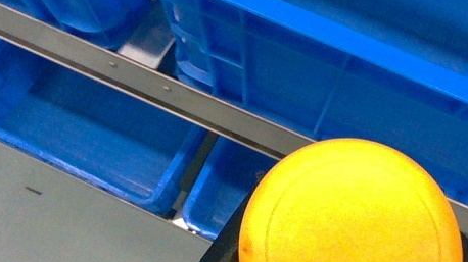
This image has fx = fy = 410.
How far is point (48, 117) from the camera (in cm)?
85.7
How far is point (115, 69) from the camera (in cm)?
37.7
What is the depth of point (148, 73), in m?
0.357
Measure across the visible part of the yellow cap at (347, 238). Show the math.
Physical size ≈ 3.9 cm
Endpoints: (240, 238), (460, 238)
Apparent size = 460 - 240 = 220 px
